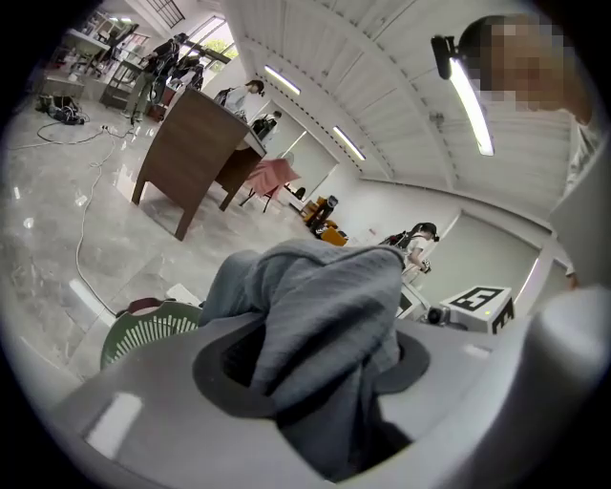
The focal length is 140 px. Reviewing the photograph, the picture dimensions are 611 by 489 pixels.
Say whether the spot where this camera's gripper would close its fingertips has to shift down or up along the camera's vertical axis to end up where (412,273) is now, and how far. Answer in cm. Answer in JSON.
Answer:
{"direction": "down", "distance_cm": 40.5}

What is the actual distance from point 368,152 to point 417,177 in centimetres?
155.2

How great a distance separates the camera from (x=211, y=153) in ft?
1.772

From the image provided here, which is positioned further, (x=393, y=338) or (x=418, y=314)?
(x=418, y=314)

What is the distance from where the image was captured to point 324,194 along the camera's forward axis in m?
5.146

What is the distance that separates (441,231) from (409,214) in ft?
2.817

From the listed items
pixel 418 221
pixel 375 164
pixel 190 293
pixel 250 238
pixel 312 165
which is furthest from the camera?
pixel 312 165

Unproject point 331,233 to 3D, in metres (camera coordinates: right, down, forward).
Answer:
(0.561, -0.242, 3.552)

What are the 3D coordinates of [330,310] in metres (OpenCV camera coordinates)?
(0.011, 0.034, 0.068)

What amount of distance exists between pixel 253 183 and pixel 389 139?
9.676 feet

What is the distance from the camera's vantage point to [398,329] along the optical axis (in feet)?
0.229

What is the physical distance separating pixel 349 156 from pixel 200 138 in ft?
17.234

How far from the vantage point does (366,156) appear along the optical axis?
3775 mm

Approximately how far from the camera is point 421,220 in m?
2.371

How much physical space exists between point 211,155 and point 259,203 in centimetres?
199.6

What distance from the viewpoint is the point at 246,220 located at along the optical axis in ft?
5.211

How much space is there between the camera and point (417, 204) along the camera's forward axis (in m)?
2.602

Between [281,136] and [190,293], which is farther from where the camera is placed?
[281,136]

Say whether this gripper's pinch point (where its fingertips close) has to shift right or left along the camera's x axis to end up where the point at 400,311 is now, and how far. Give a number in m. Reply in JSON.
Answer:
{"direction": "right", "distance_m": 1.042}

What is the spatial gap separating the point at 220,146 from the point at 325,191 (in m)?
4.897

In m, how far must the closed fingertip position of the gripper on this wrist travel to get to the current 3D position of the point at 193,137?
0.876

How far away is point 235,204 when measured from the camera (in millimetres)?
1663

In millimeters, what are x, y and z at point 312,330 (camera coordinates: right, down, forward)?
(2, 45, 67)

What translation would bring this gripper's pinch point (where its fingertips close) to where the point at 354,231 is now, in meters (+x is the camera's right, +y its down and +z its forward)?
(1.229, -0.370, 3.706)

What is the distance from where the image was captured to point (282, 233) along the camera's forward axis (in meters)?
2.172

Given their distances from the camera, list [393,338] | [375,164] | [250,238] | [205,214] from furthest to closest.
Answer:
[375,164] > [250,238] > [205,214] > [393,338]

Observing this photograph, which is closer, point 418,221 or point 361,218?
point 418,221
